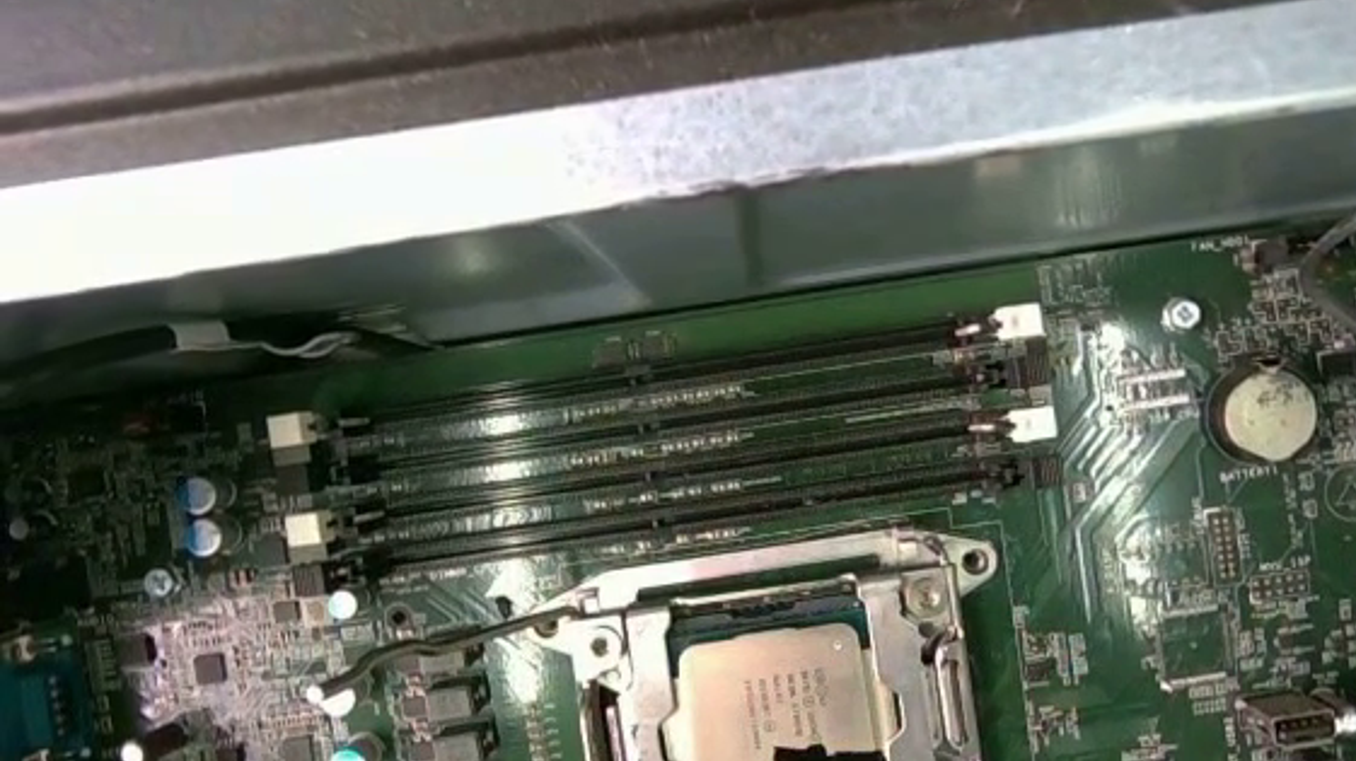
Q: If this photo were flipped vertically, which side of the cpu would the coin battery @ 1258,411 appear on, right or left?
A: right
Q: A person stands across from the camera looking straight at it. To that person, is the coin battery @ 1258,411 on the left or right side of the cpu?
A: left
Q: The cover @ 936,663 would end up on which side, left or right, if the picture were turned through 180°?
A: left
